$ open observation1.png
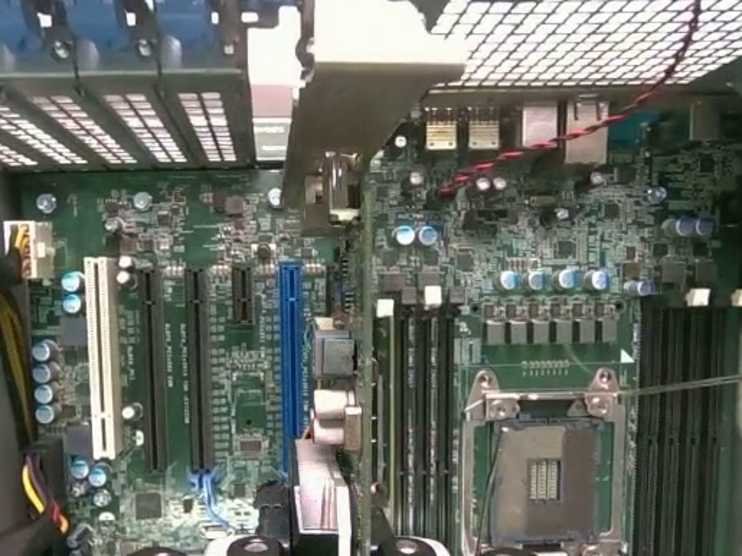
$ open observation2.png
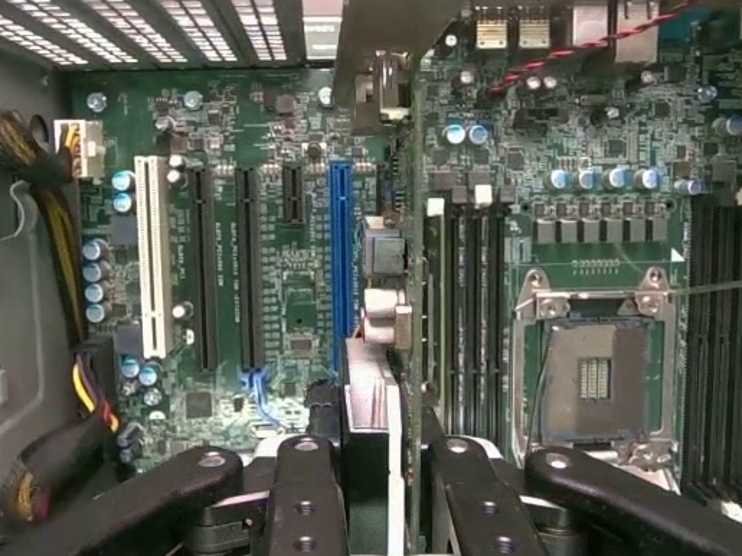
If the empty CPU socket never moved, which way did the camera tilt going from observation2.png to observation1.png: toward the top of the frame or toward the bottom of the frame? Toward the top of the frame
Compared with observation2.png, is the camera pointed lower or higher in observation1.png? Higher
